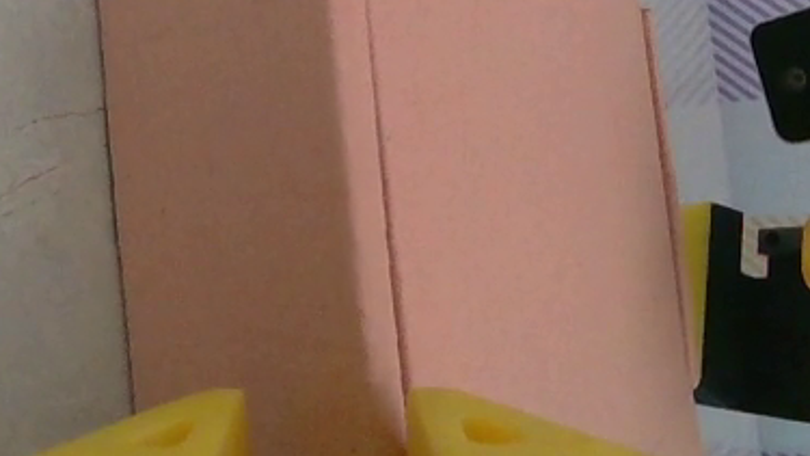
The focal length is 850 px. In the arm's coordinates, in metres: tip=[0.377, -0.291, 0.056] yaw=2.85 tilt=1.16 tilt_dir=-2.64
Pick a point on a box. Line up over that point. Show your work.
Box: pixel (385, 115)
Spot straight below the gripper: (325, 434)
Gap right in the image ≈ 0.006 m
Gap up in the image ≈ 0.036 m
Image right, in the arm's axes = (cos(yaw), sin(yaw)) = (cos(2.85), sin(2.85)) = (-0.958, 0.287)
Image up, in the arm's axes = (-sin(yaw), cos(yaw)) = (-0.287, -0.958)
Move = gap right * image right + gap up * image up = 0.006 * (-0.958, 0.287) + 0.036 * (-0.287, -0.958) = (-0.016, -0.033) m
Target = tip + move = (0.377, -0.291) + (-0.016, -0.033) = (0.361, -0.324) m
Length of the move = sqrt((-0.016)^2 + (-0.033)^2) = 0.037 m
Lined up to begin with (within 0.02 m)? 0.037 >= 0.02, so no
